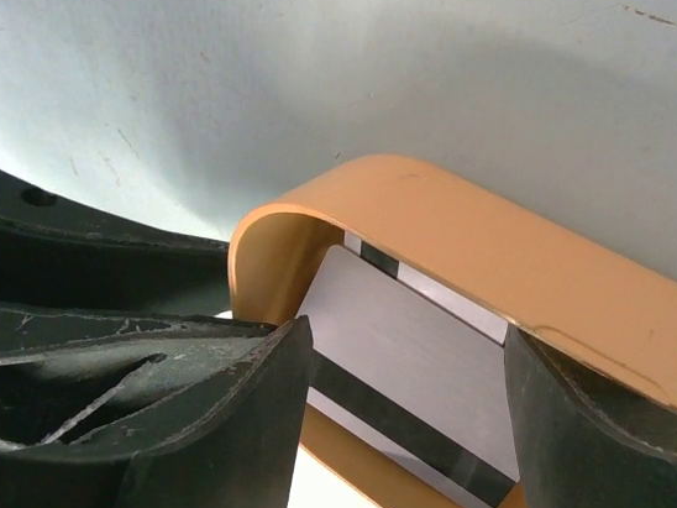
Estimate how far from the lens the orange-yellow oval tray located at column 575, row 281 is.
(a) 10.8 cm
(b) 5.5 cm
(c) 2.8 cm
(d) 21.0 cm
a
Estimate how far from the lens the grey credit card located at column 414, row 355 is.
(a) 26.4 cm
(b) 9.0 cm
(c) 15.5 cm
c
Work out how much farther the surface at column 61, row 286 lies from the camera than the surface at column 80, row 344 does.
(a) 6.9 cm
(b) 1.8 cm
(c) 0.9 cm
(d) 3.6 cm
d
